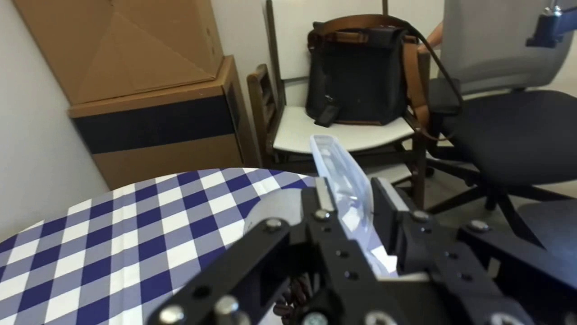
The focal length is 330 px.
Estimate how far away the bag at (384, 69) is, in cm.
106.3
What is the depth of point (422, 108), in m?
1.080
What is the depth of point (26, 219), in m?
0.871
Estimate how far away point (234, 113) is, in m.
1.204
